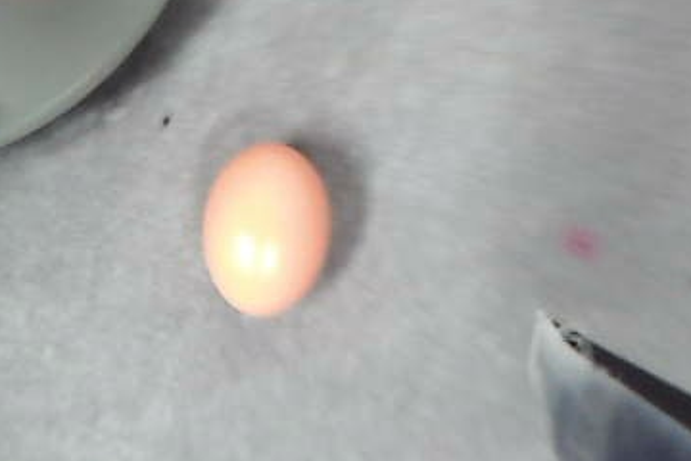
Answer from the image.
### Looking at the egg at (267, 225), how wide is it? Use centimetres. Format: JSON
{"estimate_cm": 4.3}

